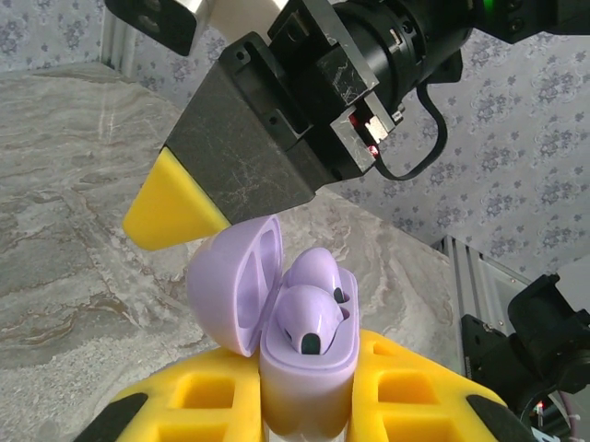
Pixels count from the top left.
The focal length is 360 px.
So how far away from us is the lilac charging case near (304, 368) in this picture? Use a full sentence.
The camera sees the lilac charging case near (304, 368) at a depth of 64 millimetres.
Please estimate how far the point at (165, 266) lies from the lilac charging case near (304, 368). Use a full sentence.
The point at (165, 266) and the lilac charging case near (304, 368) sit about 329 millimetres from each other.
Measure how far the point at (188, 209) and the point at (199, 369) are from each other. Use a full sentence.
The distance from the point at (188, 209) to the point at (199, 369) is 65 millimetres.
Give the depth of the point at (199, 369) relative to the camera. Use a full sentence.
The z-distance from the camera to the point at (199, 369) is 69 millimetres.
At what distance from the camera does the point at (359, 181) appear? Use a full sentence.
Looking through the camera, the point at (359, 181) is about 695 millimetres away.
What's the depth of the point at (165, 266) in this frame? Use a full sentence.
The z-distance from the camera to the point at (165, 266) is 364 millimetres.
